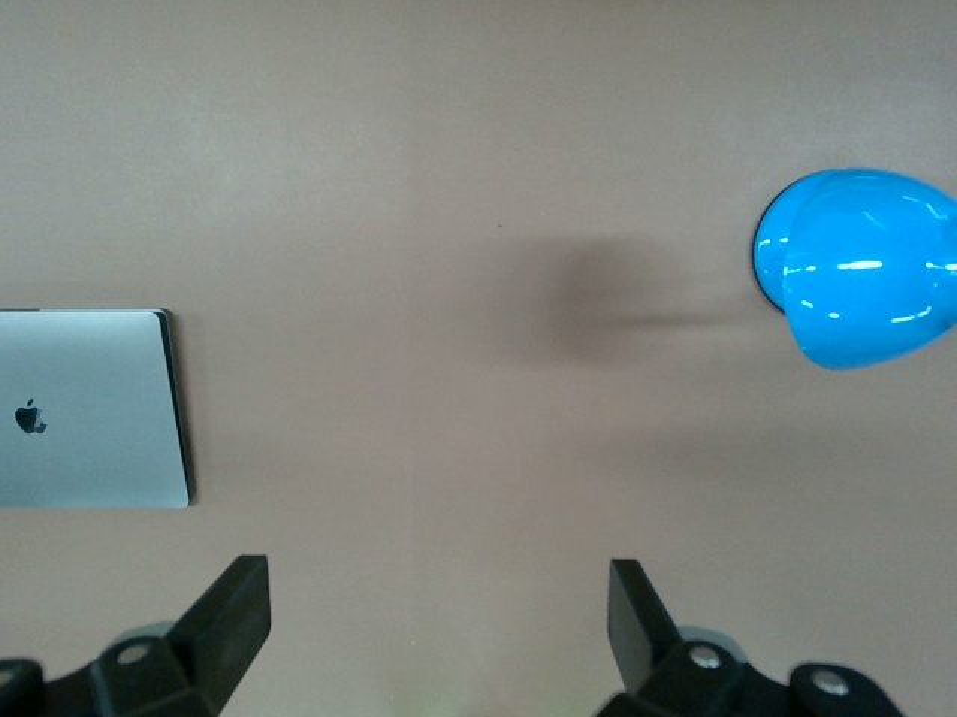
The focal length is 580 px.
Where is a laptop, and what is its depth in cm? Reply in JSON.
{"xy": [91, 421], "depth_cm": 58.5}
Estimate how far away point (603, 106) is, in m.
0.525
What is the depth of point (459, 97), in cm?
52.5
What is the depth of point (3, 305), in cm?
57.3
